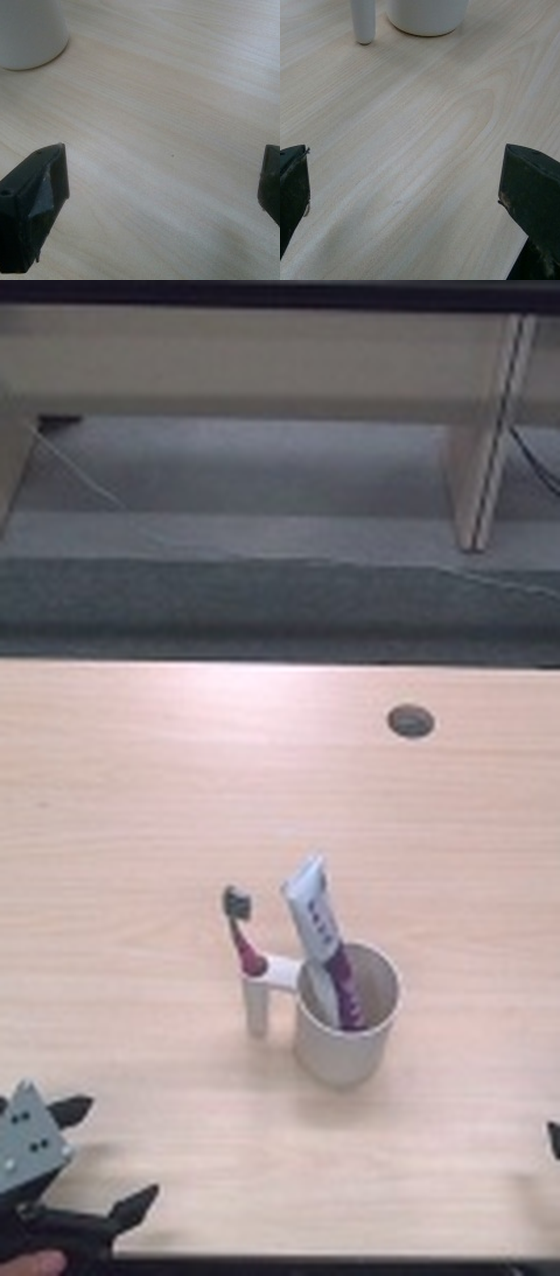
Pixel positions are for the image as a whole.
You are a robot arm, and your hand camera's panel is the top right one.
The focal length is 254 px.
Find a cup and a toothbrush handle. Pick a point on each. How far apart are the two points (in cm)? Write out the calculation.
Cup: at (428, 16), depth ~ 20.0 cm
Toothbrush handle: at (363, 20), depth ~ 19.1 cm
Offset in the image plane ~ 5.1 cm
Depth offset = 20.0 - 19.1 = 0.9 cm
Total distance = sqrt(offset in the image plane**2 + depth offset**2) = sqrt(5.1**2 + 0.9**2) = 5.2 cm
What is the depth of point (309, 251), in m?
0.117
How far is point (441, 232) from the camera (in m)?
0.123
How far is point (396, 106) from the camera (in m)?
0.170
